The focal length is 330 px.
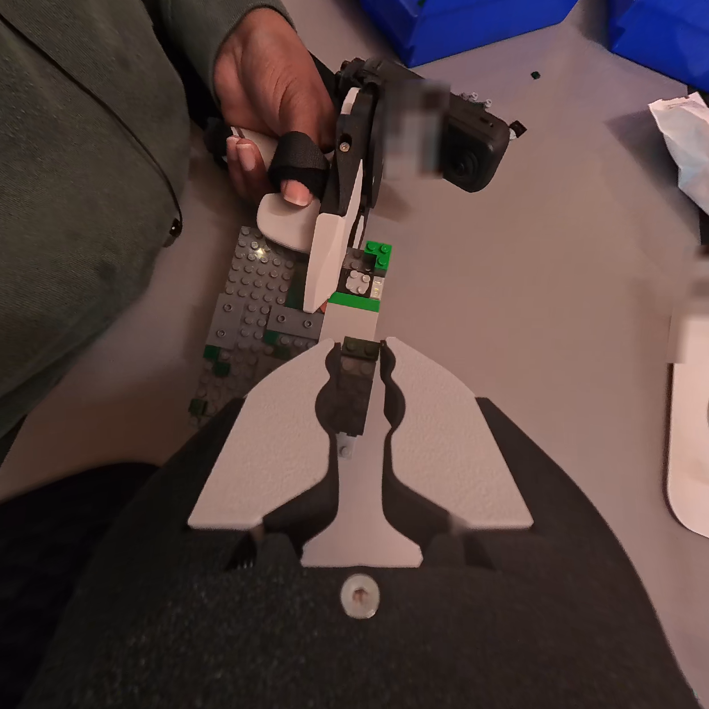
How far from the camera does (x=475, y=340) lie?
0.287 meters

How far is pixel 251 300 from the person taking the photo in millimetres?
200

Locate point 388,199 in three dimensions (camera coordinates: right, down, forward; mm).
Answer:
(31, -144, 310)

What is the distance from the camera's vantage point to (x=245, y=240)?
207 millimetres

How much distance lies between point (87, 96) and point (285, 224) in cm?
11.1

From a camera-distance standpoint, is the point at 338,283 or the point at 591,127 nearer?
the point at 338,283

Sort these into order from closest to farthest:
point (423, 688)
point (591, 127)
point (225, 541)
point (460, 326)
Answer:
point (423, 688) < point (225, 541) < point (460, 326) < point (591, 127)

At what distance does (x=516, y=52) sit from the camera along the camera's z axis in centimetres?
40.7

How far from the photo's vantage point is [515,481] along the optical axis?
0.229 feet

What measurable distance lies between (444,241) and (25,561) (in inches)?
14.22

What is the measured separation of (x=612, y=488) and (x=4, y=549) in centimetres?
41.5

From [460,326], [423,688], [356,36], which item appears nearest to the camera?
[423,688]

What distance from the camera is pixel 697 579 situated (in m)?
0.266

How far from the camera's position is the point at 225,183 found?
28.1 centimetres

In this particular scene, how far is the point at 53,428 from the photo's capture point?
8.24 inches

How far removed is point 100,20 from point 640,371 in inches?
18.35

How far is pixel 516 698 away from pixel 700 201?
1.838ft

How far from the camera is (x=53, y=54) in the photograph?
6.18 inches

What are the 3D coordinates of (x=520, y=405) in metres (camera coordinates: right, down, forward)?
(0.142, 0.044, 0.278)

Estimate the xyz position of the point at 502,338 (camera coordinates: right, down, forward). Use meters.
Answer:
(0.131, -0.015, 0.293)

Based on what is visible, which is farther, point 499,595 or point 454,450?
point 454,450

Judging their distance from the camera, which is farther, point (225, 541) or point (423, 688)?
point (225, 541)

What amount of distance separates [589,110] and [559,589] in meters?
0.548
